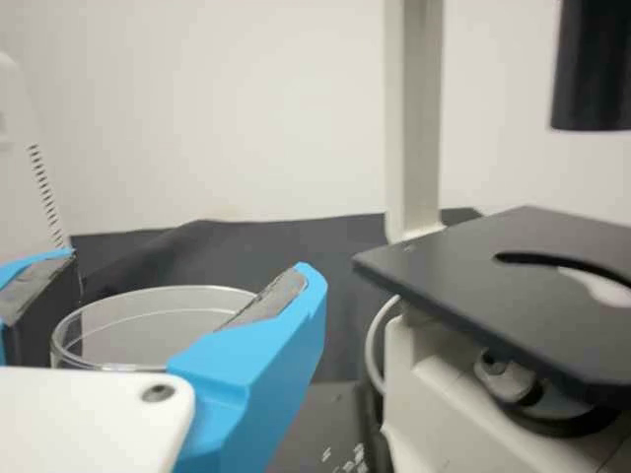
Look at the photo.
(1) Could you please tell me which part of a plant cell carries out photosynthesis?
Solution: Photosynthesis takes place in the chloroplasts.
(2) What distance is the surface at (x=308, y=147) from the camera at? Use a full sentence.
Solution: Along the camera's viewing axis, the surface at (x=308, y=147) is 87.8 cm out.
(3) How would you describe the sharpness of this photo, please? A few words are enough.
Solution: Somewhat soft and slightly blurry
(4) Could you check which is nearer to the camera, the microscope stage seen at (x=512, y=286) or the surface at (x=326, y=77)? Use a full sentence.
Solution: Of the microscope stage seen at (x=512, y=286) and the surface at (x=326, y=77), the camera is closer to the microscope stage seen at (x=512, y=286).
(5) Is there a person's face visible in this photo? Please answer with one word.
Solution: No
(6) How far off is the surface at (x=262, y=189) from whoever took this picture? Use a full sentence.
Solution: In camera coordinates, the surface at (x=262, y=189) has a depth of 91.6 cm.
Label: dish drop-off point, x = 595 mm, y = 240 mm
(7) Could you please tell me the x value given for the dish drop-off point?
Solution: The x value for the dish drop-off point is 595 mm.
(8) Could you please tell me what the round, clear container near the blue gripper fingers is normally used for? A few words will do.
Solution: Holding samples or liquids
